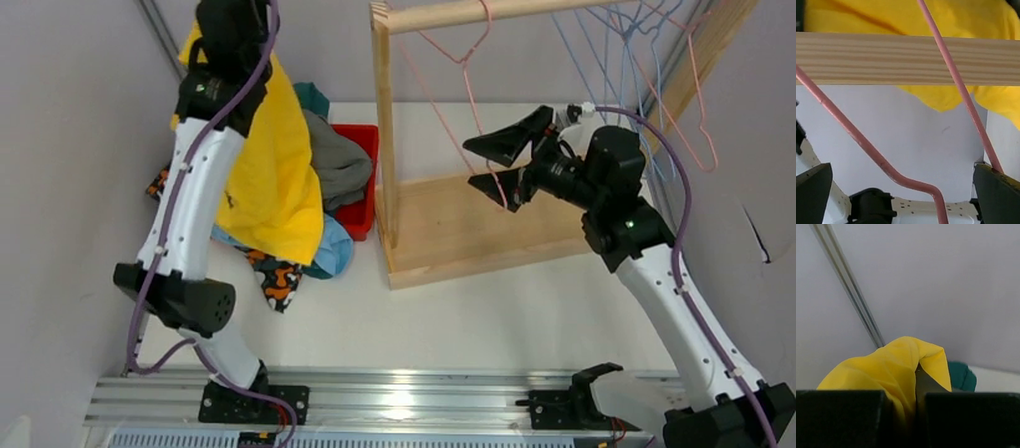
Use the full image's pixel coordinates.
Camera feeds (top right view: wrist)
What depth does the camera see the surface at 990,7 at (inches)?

17.5 in

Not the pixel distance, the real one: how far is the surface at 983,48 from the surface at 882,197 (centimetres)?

37.0 cm

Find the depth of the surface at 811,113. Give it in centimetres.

73.7 cm

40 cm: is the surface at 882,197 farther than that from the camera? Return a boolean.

True

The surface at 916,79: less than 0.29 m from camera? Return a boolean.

True

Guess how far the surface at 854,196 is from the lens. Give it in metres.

0.487 m

